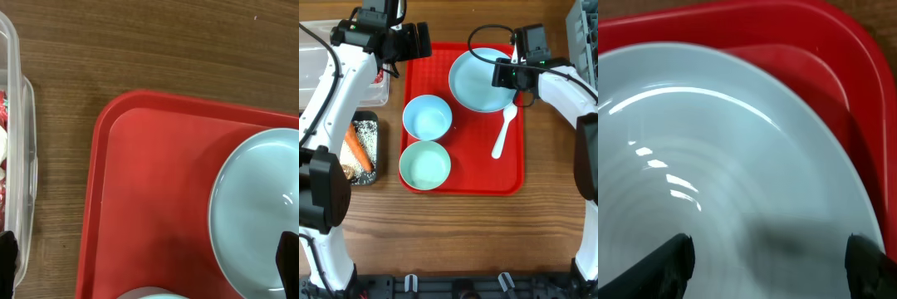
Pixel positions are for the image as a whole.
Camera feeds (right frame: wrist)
What's the image-vertical offset of the plate at (688, 174) from the gripper's line in the wrist camera?
Answer:
10 mm up
Is the plate at (688, 174) left or right of the robot hand?
Answer:
Left
